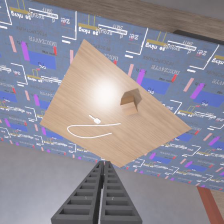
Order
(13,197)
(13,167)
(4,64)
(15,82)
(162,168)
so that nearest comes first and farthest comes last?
(4,64) < (15,82) < (162,168) < (13,197) < (13,167)

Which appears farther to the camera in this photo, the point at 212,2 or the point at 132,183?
the point at 132,183

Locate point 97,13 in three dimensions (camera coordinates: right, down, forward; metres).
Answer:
(-0.123, -0.805, 1.014)

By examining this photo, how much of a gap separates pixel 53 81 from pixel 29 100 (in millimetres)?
158

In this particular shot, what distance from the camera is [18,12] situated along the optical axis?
0.322m

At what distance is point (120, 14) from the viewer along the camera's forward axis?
3.267 feet

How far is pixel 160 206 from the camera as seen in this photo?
801 mm

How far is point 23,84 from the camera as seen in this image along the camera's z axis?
45.5 cm

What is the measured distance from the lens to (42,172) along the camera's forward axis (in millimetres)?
830

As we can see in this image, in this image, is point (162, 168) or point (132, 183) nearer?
point (162, 168)

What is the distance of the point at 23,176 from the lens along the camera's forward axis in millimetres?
796

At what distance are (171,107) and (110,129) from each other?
0.255 meters

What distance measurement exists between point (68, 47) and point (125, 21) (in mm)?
900

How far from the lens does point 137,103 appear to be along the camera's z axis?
17.22 inches

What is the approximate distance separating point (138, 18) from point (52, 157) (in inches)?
50.38

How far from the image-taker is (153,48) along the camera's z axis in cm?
33.0

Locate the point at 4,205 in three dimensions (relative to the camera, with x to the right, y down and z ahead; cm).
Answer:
(-58.2, 50.9, 67.1)
